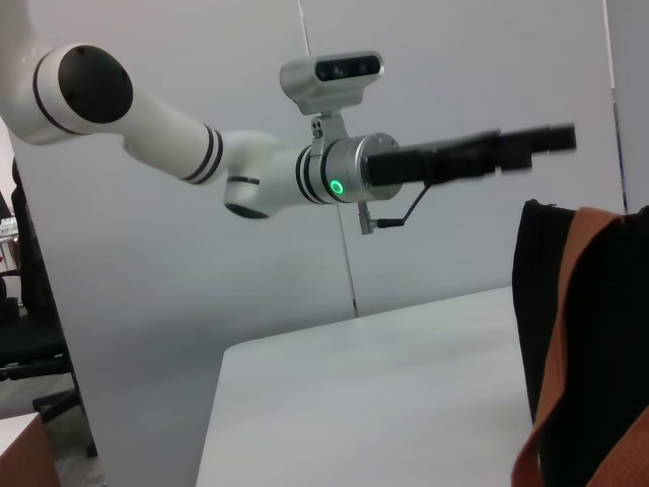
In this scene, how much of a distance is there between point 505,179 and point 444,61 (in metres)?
0.183

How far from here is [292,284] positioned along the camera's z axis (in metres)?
0.859

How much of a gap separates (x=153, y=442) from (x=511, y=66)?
0.722 m

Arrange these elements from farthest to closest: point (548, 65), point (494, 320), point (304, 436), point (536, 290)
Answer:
1. point (548, 65)
2. point (494, 320)
3. point (304, 436)
4. point (536, 290)

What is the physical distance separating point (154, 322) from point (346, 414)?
377 mm

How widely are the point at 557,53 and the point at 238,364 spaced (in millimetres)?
591

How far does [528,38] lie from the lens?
2.735 feet

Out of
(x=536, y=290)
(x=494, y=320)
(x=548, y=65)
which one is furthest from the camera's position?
(x=548, y=65)

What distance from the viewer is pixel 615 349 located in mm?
287

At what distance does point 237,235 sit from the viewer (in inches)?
33.07

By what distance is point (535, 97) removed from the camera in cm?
84.9

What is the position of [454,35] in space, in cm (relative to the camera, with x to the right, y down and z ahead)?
(16.4, -28.0, 82.4)

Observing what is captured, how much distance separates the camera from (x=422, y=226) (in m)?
0.865

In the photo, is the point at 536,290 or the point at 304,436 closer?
the point at 536,290

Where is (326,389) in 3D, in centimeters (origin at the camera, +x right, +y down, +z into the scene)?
(-0.6, 15.0, 63.9)

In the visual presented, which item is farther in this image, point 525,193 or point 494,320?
point 525,193

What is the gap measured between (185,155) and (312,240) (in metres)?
0.317

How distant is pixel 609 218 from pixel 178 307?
25.86 inches

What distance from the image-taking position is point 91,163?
80.5cm

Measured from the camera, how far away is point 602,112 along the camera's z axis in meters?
0.860

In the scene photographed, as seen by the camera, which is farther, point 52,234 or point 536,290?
point 52,234

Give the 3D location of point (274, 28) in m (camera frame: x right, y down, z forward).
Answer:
(-0.074, -0.279, 0.797)

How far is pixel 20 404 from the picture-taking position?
284.3 centimetres
